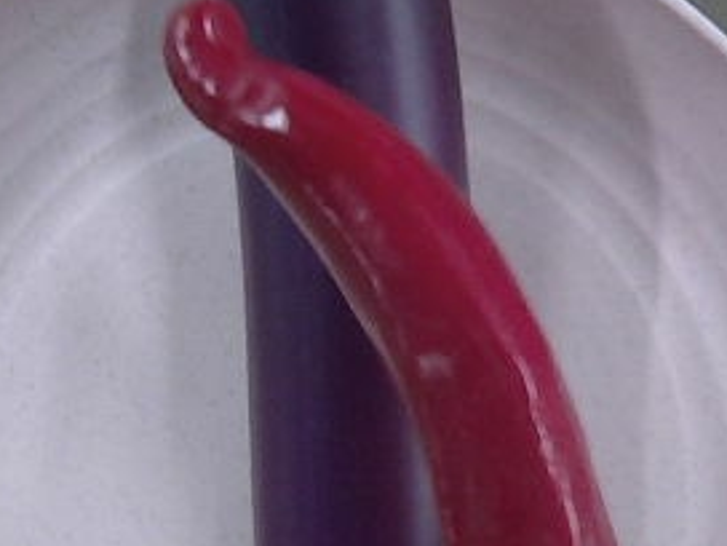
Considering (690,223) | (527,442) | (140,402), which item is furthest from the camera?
(140,402)

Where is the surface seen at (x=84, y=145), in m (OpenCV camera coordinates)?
(-0.056, -0.026, 0.260)

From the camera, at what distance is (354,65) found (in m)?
0.214

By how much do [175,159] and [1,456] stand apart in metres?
0.070

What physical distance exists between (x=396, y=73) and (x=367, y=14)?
0.036ft

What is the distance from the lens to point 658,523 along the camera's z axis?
0.755ft

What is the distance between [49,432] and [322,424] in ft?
0.250

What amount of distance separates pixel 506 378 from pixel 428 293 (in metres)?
0.015

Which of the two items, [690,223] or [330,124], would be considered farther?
[690,223]

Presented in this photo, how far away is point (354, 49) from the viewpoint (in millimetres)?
214

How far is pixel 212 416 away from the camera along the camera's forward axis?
0.254m

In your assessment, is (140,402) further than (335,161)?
Yes

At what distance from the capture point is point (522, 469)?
0.156m

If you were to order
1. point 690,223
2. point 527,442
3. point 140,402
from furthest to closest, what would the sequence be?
point 140,402, point 690,223, point 527,442

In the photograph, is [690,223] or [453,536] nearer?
[453,536]

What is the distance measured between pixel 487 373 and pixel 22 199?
13.6cm

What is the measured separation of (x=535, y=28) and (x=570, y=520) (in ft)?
0.371

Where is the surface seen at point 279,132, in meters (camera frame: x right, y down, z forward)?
(-0.011, -0.019, 0.172)

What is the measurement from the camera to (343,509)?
20.7cm

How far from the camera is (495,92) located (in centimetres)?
24.5

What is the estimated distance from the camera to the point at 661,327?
23.4cm

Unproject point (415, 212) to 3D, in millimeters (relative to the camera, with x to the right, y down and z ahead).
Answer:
(7, -8, 167)

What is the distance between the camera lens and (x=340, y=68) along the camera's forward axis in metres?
0.213
